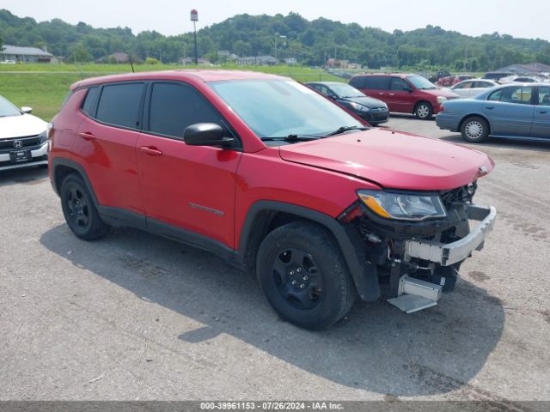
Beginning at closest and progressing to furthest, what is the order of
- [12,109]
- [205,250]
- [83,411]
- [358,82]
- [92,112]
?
[83,411]
[205,250]
[92,112]
[12,109]
[358,82]

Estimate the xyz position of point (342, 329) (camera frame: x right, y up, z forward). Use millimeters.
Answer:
(489, -893, 3475)

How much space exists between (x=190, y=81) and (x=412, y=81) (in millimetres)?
14947

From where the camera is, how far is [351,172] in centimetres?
305

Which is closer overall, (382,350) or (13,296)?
(382,350)

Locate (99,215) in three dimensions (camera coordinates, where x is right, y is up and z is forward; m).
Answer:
(-1.86, -0.10, 5.07)

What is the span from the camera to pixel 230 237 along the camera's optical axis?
3.71 metres

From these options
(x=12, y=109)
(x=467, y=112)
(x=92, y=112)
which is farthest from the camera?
(x=467, y=112)

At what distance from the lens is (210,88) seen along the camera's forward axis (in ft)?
12.8

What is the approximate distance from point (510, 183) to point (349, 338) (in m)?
5.63

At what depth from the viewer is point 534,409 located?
2641mm

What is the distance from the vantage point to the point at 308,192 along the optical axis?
10.3 feet

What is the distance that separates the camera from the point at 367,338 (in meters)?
3.37

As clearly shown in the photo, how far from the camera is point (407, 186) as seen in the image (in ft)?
9.65

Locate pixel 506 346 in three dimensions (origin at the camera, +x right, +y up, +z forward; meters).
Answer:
(1.57, -0.95, 3.25)

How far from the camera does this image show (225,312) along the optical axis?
12.2 ft

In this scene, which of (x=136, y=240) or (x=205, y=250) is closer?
(x=205, y=250)

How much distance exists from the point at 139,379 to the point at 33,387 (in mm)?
627

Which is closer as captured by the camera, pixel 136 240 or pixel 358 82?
pixel 136 240

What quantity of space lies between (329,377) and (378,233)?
0.94 m

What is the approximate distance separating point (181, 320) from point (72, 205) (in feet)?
8.23

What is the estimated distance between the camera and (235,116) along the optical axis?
3.69 meters

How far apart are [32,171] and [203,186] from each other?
6.62 metres
